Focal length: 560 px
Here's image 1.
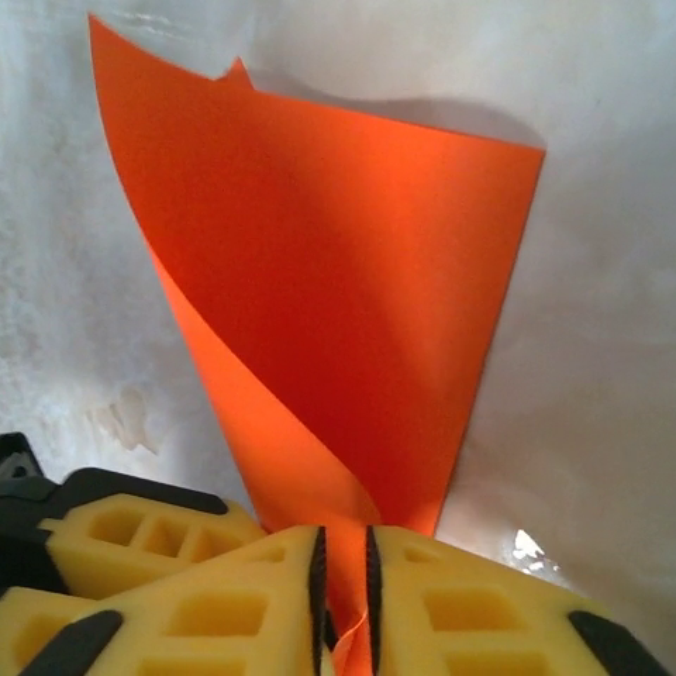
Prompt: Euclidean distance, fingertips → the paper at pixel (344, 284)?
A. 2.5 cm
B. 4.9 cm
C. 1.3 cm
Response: B

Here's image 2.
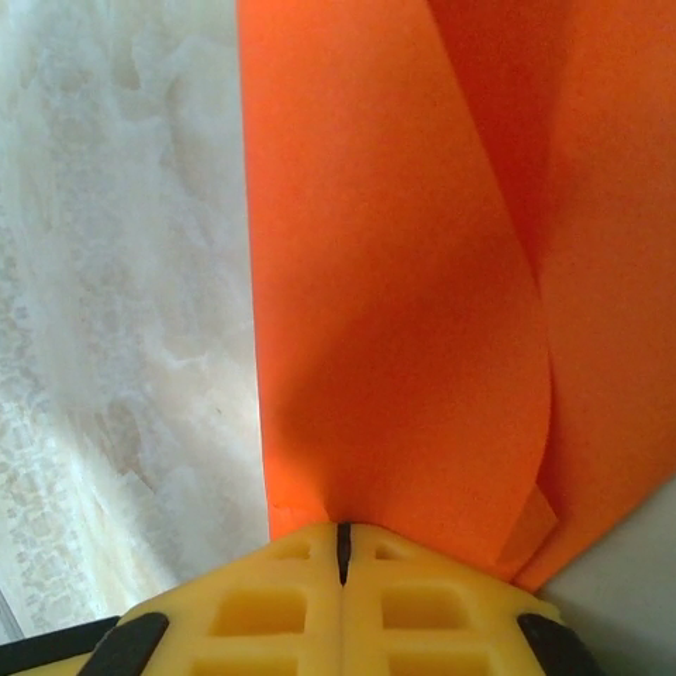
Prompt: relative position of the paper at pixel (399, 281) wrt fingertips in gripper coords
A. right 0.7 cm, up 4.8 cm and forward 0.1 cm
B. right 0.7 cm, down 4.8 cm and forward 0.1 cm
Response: A

